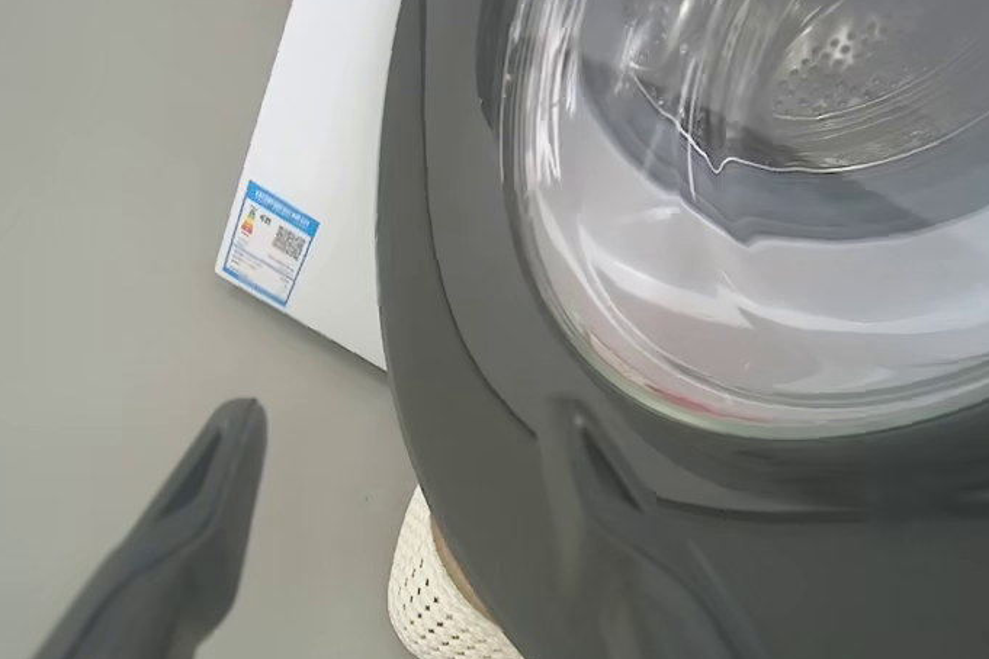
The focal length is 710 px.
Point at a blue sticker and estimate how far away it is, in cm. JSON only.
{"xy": [269, 241], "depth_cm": 64.4}
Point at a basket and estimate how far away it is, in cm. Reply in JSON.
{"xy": [472, 639], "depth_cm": 45.7}
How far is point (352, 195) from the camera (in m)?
0.577
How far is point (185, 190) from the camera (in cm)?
76.8
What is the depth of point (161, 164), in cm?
78.1
